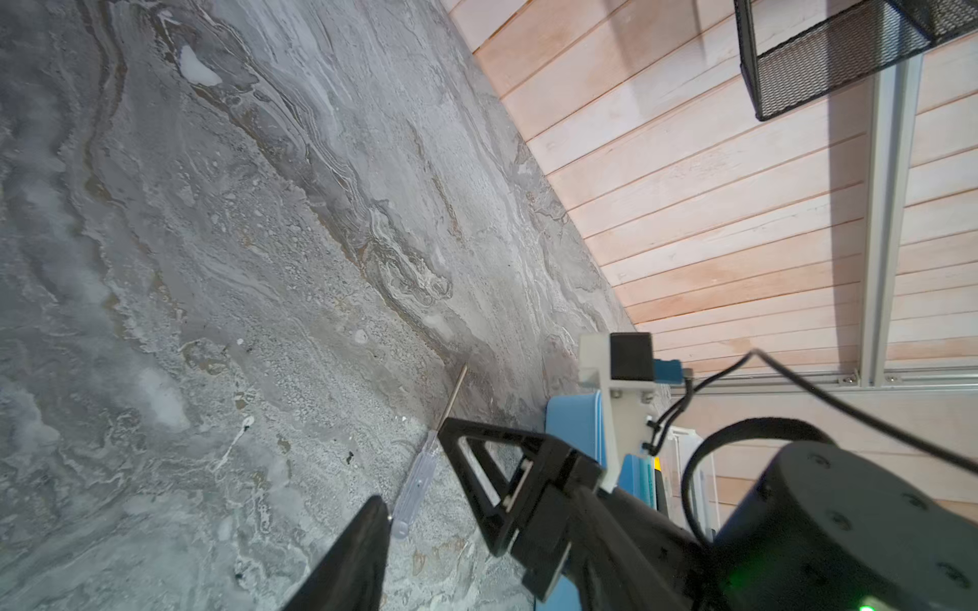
To get my fingers lined up with the screwdriver, which way and how far do I move sideways?
From here, 1.7 in to the left.
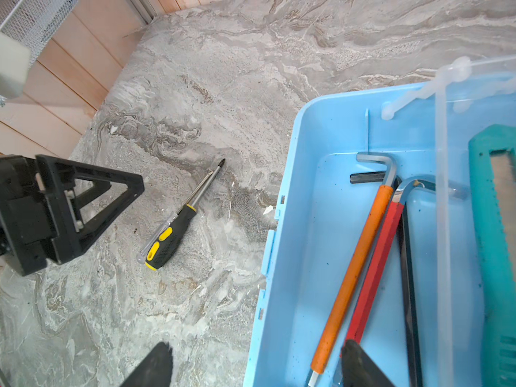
To get my fingers lined up with the orange-sleeved hex key at (x=342, y=300), which way and how far do I move sideways?
From here, 3.0 in to the right.
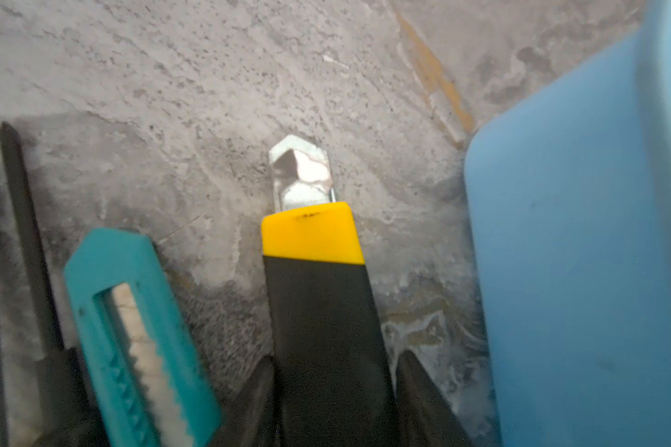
To get my fingers lined up with the screwdriver at (x=72, y=439), which way and how far do I move sideways?
From here, 2.7 in to the left.
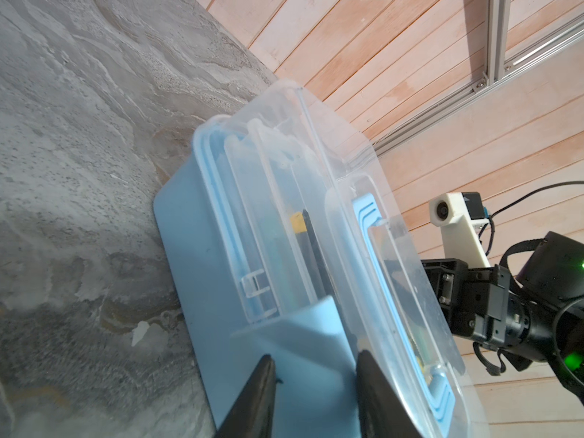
To get my fingers lined up with the light-blue tool kit box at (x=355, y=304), which way and how far do I move sideways?
From here, 0.8 in to the right.
